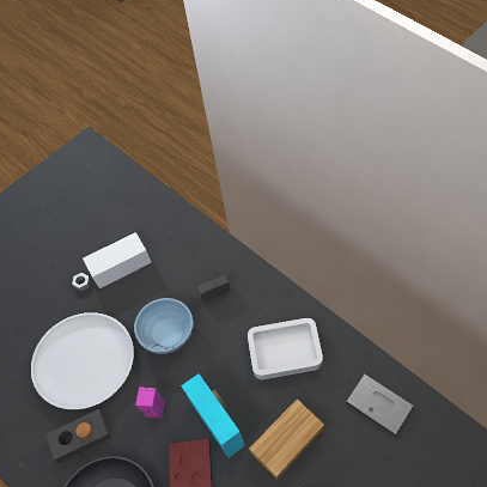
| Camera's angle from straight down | 31° |
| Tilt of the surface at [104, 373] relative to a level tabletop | 0° |
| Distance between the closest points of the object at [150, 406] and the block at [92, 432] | 5.7 cm |
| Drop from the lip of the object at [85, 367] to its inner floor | 1.3 cm |
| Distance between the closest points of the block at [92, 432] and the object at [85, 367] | 1.1 cm |
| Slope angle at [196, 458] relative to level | 0° |
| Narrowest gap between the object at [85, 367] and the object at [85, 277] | 5.1 cm |
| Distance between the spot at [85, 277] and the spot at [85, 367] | 16.1 cm |
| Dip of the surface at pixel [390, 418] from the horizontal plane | 0° |
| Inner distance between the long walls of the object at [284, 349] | 6.5 cm |
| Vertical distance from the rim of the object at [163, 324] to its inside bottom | 3.2 cm |
